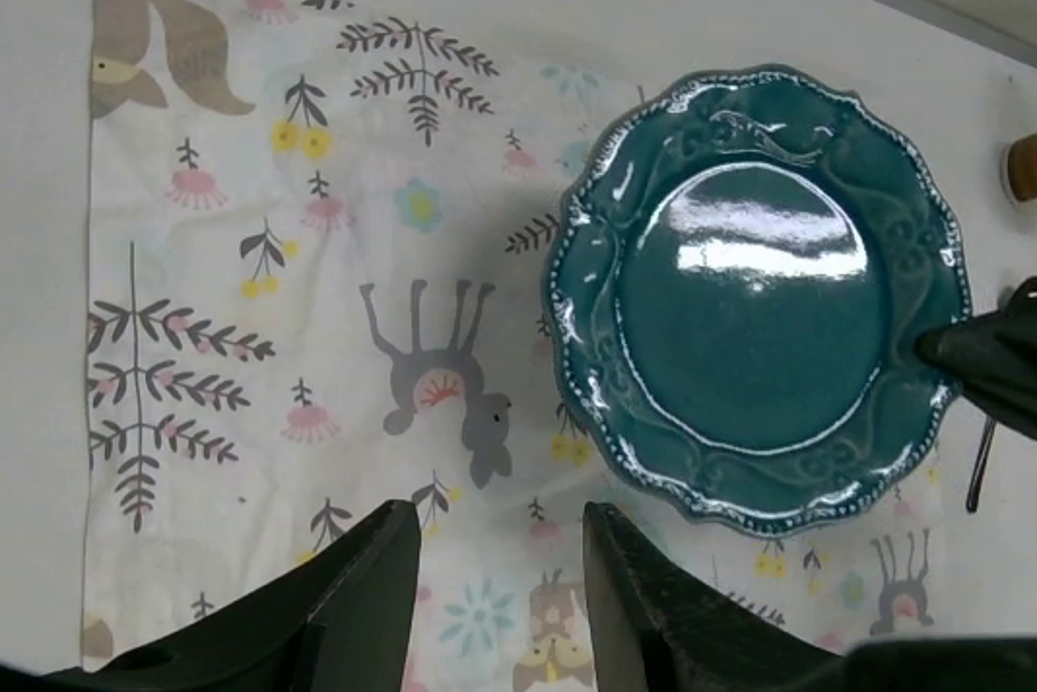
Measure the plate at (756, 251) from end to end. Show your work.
True span: about 20.0 cm
Opposite edges: (704, 520), (811, 78)
Span in the image = sqrt((811 - 704)^2 + (520 - 78)^2) = 455 px
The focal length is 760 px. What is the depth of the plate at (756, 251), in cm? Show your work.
Depth = focal length * true span / span in the image = 760 * 20.0 / 455 = 33.4 cm
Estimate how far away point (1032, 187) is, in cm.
62.7
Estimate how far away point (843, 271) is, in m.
0.353
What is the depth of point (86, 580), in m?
0.298
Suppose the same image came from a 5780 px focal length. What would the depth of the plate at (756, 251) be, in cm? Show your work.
Depth = focal length * true span / span in the image = 5780 * 20.0 / 455 = 254.1 cm
